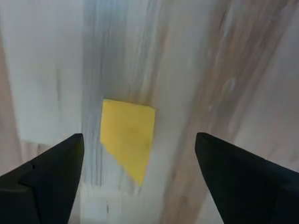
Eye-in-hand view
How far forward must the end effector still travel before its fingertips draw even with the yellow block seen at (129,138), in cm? 1.1 cm
